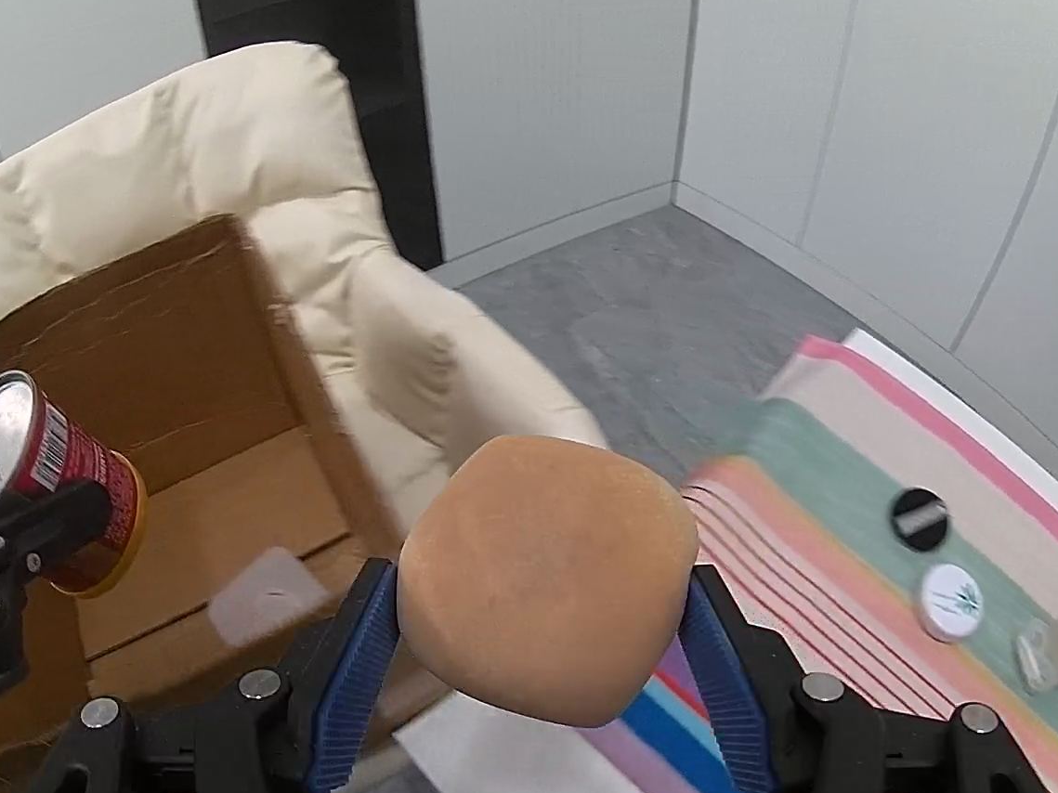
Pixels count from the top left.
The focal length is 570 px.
Prompt: Estimate the rounded brown bun located at (543, 576)'s real width, not how big it looks in the image. No need to be exact.
Response: about 6 centimeters

Prompt: Need to know the nearer one: the rounded brown bun located at (543, 576) or the striped cloth located at (791, 513).
Response: the rounded brown bun

Prompt: Report the depth value at the cardboard box located at (172, 349). No need to be exact.
Response: about 37 centimeters

Prompt: How far apart, point to point, are the cardboard box located at (172, 349) and the striped cloth located at (791, 513)? No need to be exact.
Response: about 47 centimeters

